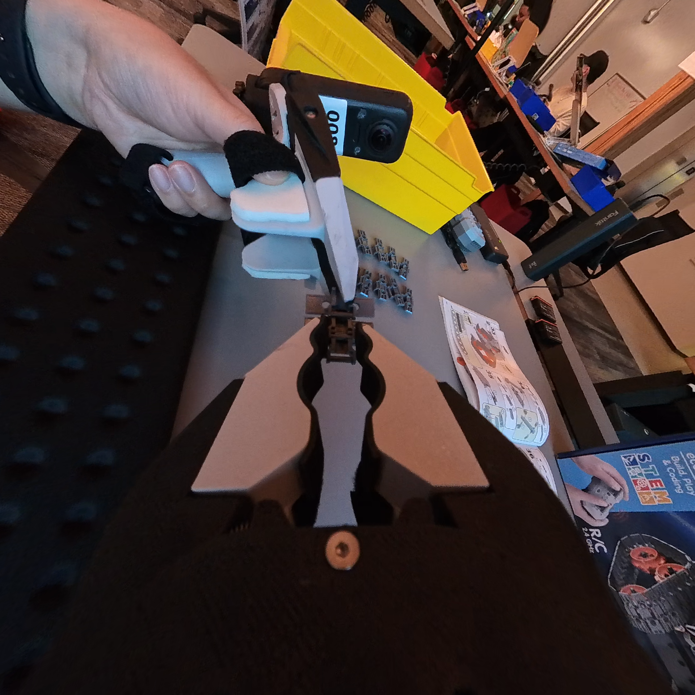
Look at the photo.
I'd like the distance from the camera to the spot at x=466, y=316. Use millimeters. 406
Can you tell how far the spot at x=287, y=36 is from the camera (millimeters)? 387
What's the depth of the spot at x=229, y=256 in this frame (millimeters)? 243
Measure how far the spot at x=95, y=310 and the spot at x=229, y=256 are from each other. Use millimeters. 110
Determine whether the spot at x=169, y=227 or the spot at x=234, y=109 is closer to the camera. spot at x=234, y=109
Distance of the spot at x=144, y=388 from camera < 68 millimeters? Return a boolean. False
